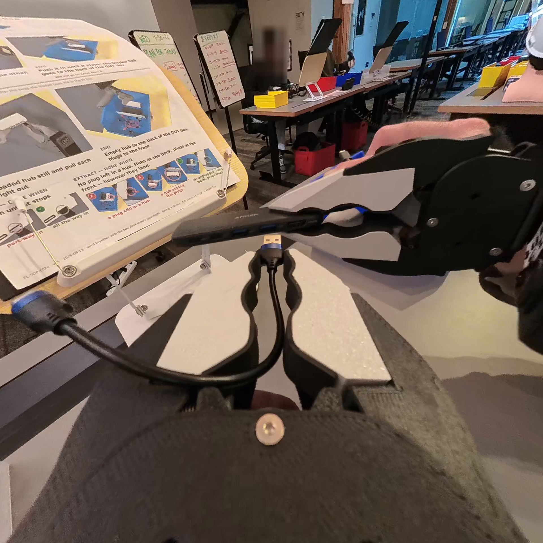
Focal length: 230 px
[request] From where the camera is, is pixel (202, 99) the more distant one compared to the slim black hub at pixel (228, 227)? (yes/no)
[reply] Yes
